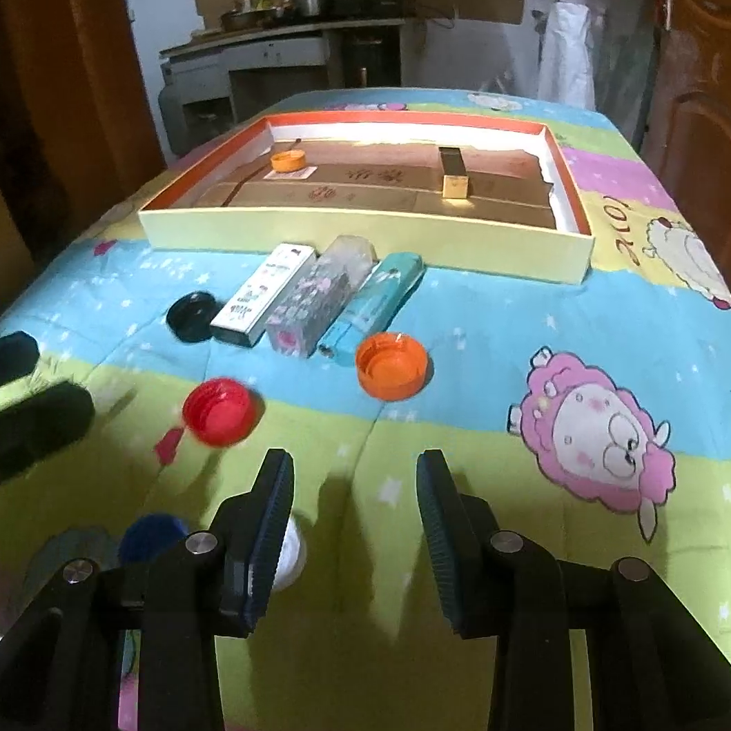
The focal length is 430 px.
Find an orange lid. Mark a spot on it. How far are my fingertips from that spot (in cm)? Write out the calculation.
Where the fingertips would meet: pixel (361, 468), depth ≈ 12.9 cm
Orange lid: pixel (391, 362), depth ≈ 18.5 cm
Forward = object depth - fingertip depth = 18.5 - 12.9 = 5.6 cm
Right of the fingertips ≈ 1.3 cm
Down from the fingertips ≈ -3.1 cm
Straight-line distance = √(forward² + right² + down²) = √(5.6² + 1.3² + (-3.1)²) = 6.5 cm
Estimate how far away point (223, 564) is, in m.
0.074
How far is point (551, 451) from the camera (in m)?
0.154
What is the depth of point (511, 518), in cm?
13.7
